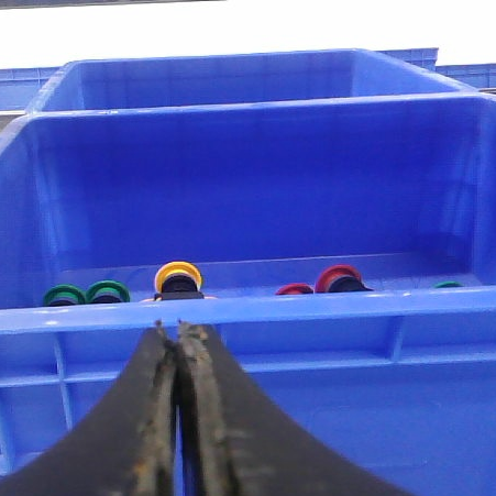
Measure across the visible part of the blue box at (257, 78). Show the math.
Real size ~ 42.8 cm
Edges: (43, 87), (427, 71)
Size in pixels = sqrt((427 - 43)**2 + (87 - 71)**2) = 384 px
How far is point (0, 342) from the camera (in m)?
0.20
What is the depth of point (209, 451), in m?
0.07
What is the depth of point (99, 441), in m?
0.07
